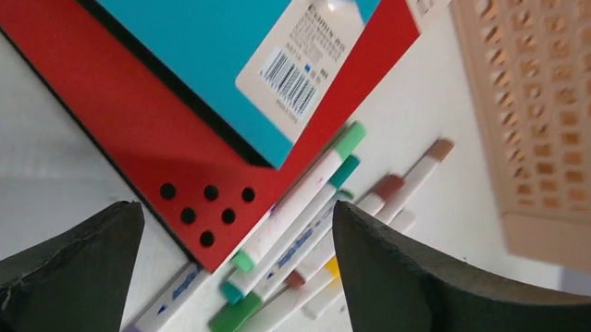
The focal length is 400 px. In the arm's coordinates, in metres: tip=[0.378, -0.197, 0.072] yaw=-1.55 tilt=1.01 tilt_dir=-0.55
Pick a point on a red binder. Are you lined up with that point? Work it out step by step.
Red binder: pixel (171, 156)
Going straight down, the gripper lands at: (182, 197)
Offset right in the picture ≈ -0.004 m
Offset up in the picture ≈ 0.018 m
Picture right, in the arm's axes = (cos(yaw), sin(yaw)) = (cos(-1.55), sin(-1.55)) = (0.021, -1.000)
Picture up, in the arm's axes = (-sin(yaw), cos(yaw)) = (1.000, 0.021)
Move = offset right × picture right + offset up × picture up = -0.004 × (0.021, -1.000) + 0.018 × (1.000, 0.021) = (0.018, 0.004) m
Goal = tip + move = (0.378, -0.197) + (0.018, 0.004) = (0.396, -0.193) m
Distance to move = √(0.018² + 0.004²) = 0.018 m
Lined up (within 0.02 m)? 0.018 < 0.02, so yes
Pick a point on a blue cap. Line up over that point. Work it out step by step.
Blue cap: pixel (351, 162)
Going straight down, the gripper lands at: (182, 197)
Offset right in the picture ≈ 0.128 m
Offset up in the picture ≈ 0.008 m
Picture right, in the arm's axes = (cos(yaw), sin(yaw)) = (cos(-1.55), sin(-1.55)) = (0.021, -1.000)
Picture up, in the arm's axes = (-sin(yaw), cos(yaw)) = (1.000, 0.021)
Move = offset right × picture right + offset up × picture up = 0.128 × (0.021, -1.000) + 0.008 × (1.000, 0.021) = (0.011, -0.128) m
Goal = tip + move = (0.378, -0.197) + (0.011, -0.128) = (0.389, -0.325) m
Distance to move = √(0.011² + (-0.128)²) = 0.128 m
Lined up before the move (within 0.02 m)? 0.128 ≥ 0.02, so no
